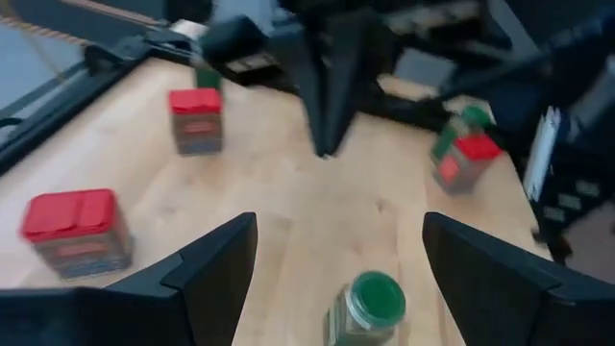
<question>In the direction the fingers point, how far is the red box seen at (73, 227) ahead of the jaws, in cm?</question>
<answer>About 12.9cm, forward only.</answer>
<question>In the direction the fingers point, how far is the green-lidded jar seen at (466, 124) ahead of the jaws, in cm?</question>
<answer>About 37.6cm, forward only.</answer>
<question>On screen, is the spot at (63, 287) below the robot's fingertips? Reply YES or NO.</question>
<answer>YES.</answer>
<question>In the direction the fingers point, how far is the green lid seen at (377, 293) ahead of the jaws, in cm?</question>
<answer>About 9.8cm, forward only.</answer>
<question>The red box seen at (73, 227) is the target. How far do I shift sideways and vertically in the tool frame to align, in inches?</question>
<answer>Shift 8.2in left and 2.8in down.</answer>
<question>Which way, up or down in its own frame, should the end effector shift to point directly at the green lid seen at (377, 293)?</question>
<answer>You'd move down.</answer>
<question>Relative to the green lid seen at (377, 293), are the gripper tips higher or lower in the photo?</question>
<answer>In the photo, the gripper tips appear higher than the green lid seen at (377, 293).</answer>
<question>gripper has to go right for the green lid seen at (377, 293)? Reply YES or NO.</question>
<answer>YES</answer>
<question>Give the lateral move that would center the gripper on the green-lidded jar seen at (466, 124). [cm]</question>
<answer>It comes to 22.7cm right.</answer>
